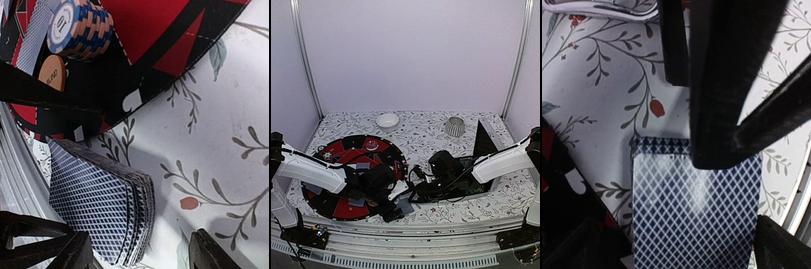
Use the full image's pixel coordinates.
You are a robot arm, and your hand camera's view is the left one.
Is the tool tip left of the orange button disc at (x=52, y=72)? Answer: no
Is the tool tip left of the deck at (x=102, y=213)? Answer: no
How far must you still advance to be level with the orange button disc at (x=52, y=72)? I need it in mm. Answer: roughly 115 millimetres
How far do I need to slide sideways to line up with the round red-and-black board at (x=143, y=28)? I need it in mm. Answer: right: 2 millimetres
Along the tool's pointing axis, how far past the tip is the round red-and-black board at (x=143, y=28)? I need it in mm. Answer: roughly 64 millimetres
